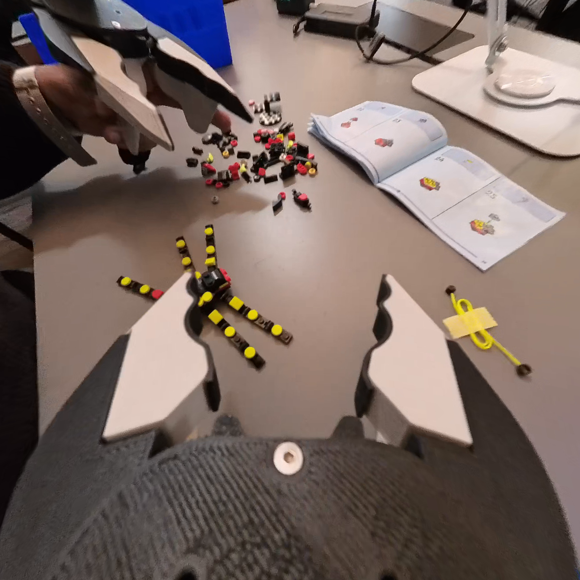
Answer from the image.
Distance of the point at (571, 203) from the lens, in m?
It's 0.224 meters away.
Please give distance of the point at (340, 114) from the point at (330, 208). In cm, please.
About 16.5 centimeters.
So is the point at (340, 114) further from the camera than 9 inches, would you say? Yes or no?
Yes.
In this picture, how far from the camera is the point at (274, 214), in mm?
256 millimeters.
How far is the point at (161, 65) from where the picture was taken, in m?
The camera is 0.218 meters from the point at (161, 65).
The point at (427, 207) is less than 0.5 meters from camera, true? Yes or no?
Yes.
